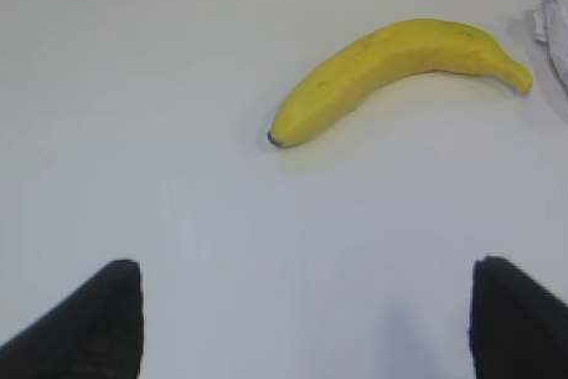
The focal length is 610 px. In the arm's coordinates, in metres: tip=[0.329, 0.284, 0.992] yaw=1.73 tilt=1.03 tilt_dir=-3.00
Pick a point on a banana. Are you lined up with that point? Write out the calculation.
Banana: pixel (412, 47)
Spot straight below the gripper: below the image
Gap right in the image ≈ 0.086 m
Gap up in the image ≈ 0.285 m
Image right, in the arm's axes = (cos(yaw), sin(yaw)) = (cos(1.73), sin(1.73)) = (-0.159, 0.987)
Image up, in the arm's axes = (-sin(yaw), cos(yaw)) = (-0.987, -0.159)
Move = gap right × image right + gap up × image up = 0.086 × (-0.159, 0.987) + 0.285 × (-0.987, -0.159) = (-0.295, 0.040) m
New position = tip + move = (0.329, 0.284) + (-0.295, 0.040) = (0.034, 0.324) m
Distance to move = √((-0.295)² + 0.040²) = 0.298 m
Lined up (within 0.02 m)? 0.298 ≥ 0.02, so no
